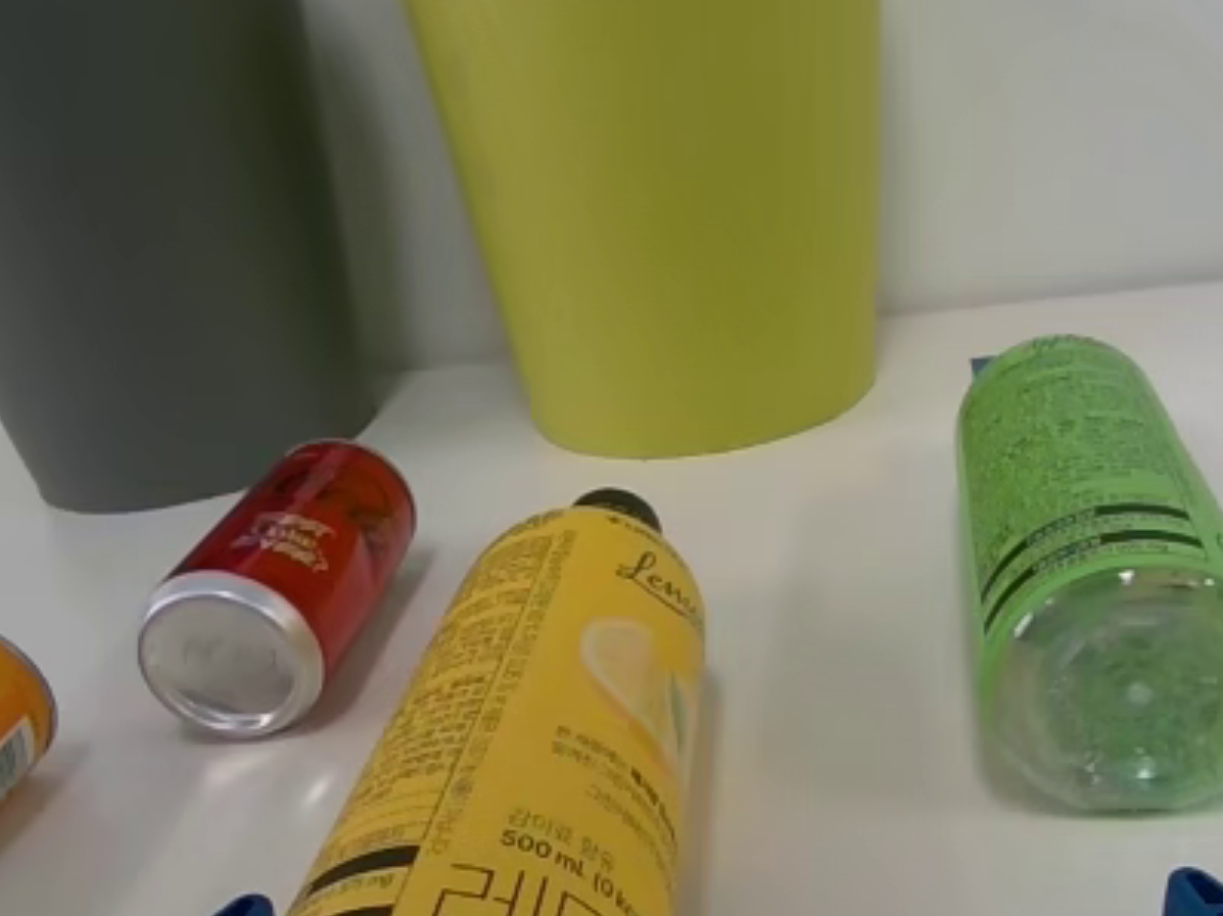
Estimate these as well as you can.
Ignore everything else; how wide is the red can? Measure in inches. 2.0
Give the depth of the yellow bottle relative to the camera. Measure in inches. 7.3
What is the depth value of the red can? Measure in inches. 12.9
